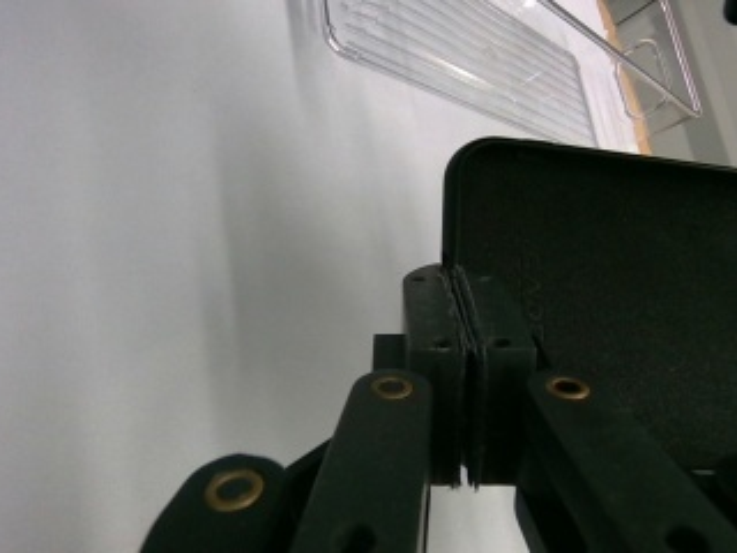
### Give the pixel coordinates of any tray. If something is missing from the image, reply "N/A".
column 470, row 58

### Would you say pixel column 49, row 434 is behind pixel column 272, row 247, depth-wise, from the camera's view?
nope

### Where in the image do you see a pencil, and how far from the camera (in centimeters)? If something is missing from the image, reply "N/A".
N/A

